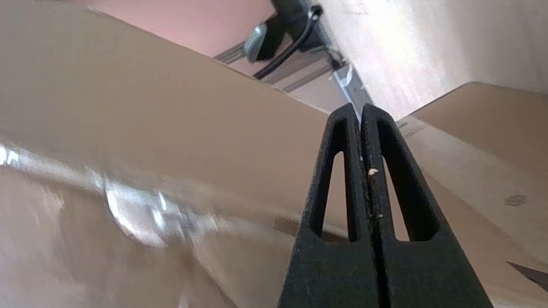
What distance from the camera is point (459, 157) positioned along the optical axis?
254 millimetres

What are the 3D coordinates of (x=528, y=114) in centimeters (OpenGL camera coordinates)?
(18.3, 2.8, -27.0)

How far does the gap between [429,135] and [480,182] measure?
89mm

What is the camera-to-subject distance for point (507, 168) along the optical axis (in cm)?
22.0

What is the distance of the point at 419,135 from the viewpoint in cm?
31.2

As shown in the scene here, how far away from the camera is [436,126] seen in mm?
313

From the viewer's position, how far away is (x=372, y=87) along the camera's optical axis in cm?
83.7

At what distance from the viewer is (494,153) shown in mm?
241

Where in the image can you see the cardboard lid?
[110, 92]

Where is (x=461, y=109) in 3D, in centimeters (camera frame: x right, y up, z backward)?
(15.9, 3.7, -32.6)

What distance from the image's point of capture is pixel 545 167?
206 mm

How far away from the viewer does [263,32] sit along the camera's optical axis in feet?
3.750
